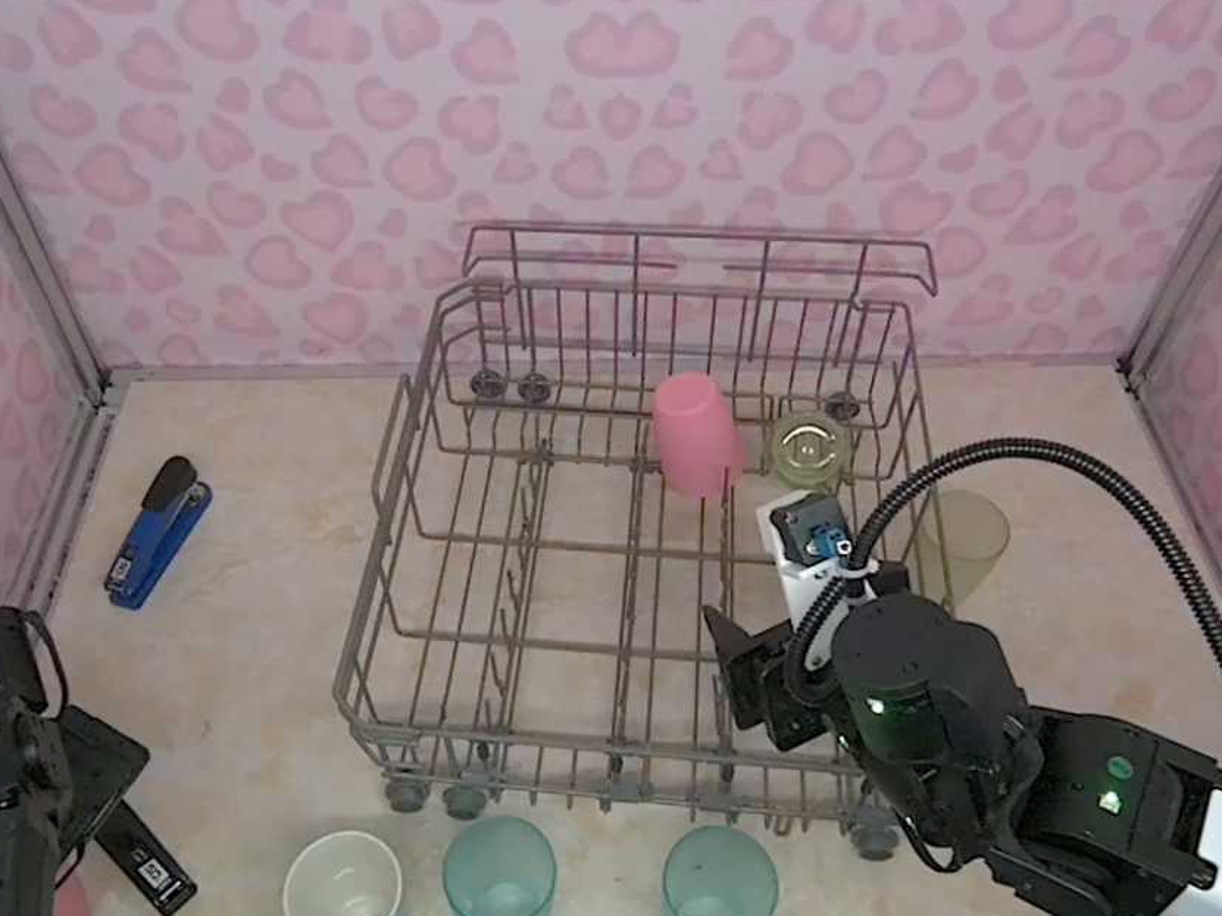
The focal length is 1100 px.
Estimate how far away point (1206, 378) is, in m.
1.159
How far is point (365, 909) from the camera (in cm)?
85.1
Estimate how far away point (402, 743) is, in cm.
81.2
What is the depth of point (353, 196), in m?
1.094
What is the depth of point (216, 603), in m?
1.042
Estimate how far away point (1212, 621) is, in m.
0.507
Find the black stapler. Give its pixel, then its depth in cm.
(155, 872), 84.3 cm
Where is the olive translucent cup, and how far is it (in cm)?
(974, 525), 98.4 cm
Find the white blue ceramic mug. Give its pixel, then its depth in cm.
(341, 896), 85.0 cm
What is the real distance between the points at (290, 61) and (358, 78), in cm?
6.1
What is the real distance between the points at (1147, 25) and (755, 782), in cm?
73.9
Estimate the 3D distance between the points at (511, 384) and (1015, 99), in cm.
56.2
